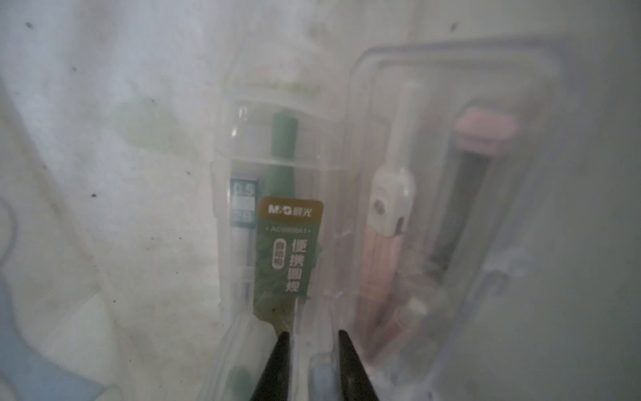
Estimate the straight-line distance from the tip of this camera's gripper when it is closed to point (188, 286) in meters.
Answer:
0.067

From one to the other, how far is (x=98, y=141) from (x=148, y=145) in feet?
0.056

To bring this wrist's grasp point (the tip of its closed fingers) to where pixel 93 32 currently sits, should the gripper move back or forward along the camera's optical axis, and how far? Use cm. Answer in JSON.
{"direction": "back", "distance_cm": 2.0}

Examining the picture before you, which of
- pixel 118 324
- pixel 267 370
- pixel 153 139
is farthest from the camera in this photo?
pixel 118 324

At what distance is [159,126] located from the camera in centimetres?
8.9

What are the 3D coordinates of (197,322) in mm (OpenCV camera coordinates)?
(-62, 57, 120)

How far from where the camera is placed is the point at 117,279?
0.106m

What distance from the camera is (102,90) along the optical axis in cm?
8.1

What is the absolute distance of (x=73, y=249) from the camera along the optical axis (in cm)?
9.8

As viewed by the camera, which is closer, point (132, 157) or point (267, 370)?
point (267, 370)

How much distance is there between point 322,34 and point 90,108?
3.51 inches

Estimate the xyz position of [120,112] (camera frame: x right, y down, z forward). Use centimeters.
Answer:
(-7.3, -3.4, 8.5)

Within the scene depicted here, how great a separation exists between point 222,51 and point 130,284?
0.106 metres

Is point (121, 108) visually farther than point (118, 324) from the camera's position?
No

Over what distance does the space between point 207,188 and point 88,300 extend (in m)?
0.077

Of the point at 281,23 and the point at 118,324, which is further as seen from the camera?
the point at 118,324

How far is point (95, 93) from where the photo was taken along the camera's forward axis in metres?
0.081

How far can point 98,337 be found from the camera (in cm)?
11.2

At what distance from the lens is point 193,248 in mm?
107

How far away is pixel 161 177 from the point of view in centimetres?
9.5

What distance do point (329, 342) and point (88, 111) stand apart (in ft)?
0.393

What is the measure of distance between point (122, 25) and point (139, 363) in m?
0.147

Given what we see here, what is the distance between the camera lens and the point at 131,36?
0.254 feet

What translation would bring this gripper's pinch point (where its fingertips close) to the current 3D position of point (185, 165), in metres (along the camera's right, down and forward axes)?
(-0.055, -0.068, 0.000)

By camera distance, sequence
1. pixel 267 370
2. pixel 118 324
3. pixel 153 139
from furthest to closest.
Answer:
pixel 118 324, pixel 153 139, pixel 267 370

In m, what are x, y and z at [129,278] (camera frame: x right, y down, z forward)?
(-0.087, 0.031, 0.107)
